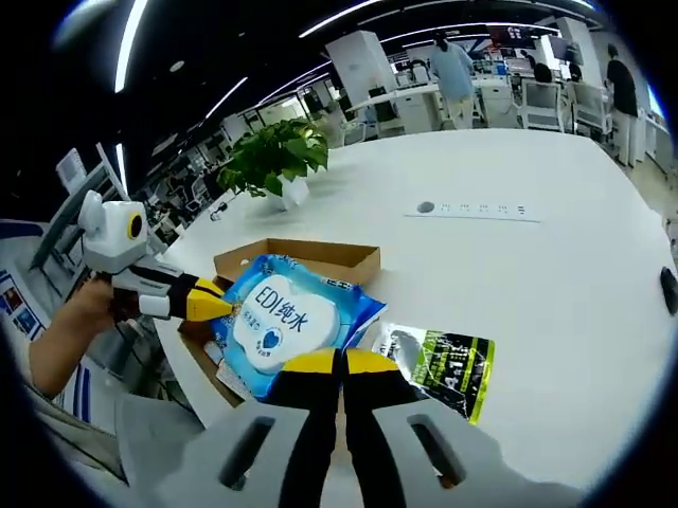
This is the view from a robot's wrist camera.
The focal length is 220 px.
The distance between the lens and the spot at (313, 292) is 16.7 centimeters.
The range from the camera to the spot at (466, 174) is 48.3 centimeters.
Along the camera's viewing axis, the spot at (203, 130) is 477.9 centimeters out.
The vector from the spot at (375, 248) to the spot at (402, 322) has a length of 12.5 centimeters.
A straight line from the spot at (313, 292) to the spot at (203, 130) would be 689.6 centimeters long.
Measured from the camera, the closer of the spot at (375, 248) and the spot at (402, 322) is the spot at (402, 322).
